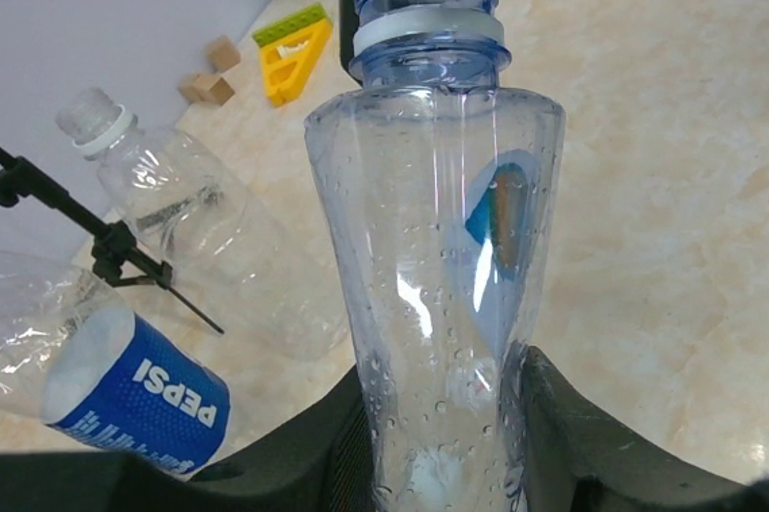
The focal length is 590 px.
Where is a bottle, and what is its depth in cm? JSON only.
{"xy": [195, 215], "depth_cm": 31.3}
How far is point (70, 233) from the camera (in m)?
0.638
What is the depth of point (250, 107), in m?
0.674
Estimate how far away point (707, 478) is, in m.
0.073
